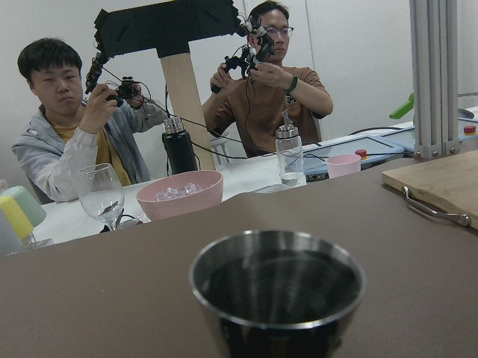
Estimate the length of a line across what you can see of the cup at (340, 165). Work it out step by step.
Real size ≈ 7.0 cm
Opposite edges: (327, 168), (360, 161)
Size in pixels = √((360 − 327)² + (168 − 161)²) = 34 px
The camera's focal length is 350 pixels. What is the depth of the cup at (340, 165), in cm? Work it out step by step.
Depth = focal length × real size / size in pixels = 350 × 7.0 / 34 = 72.1 cm
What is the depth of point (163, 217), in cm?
69.7
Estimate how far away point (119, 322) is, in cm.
33.4
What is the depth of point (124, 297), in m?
0.373
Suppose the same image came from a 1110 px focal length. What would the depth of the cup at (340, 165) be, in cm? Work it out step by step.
Depth = focal length × real size / size in pixels = 1110 × 7.0 / 34 = 228.5 cm
